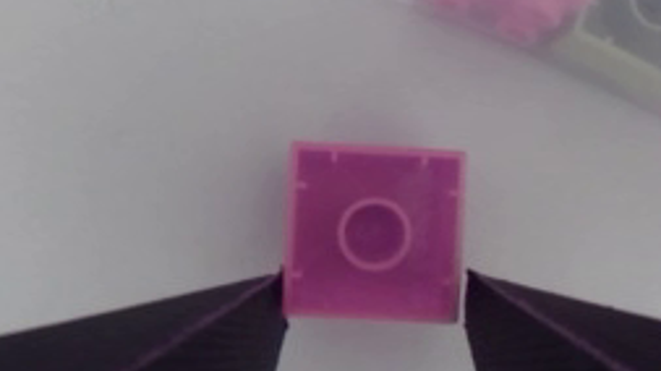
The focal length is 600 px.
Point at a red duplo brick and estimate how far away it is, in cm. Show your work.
Position in the image: (374, 231)
Edge pixels: (289, 229), (461, 238)
Size in the image = sqrt((461 - 289)^2 + (238 - 229)^2) = 172 px
Physical size ≈ 3.8 cm
Depth = focal length * physical size / size in the image = 600 * 3.8 / 172 = 13.3 cm
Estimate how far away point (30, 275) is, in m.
0.119
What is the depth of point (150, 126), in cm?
12.5
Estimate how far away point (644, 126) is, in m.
0.132
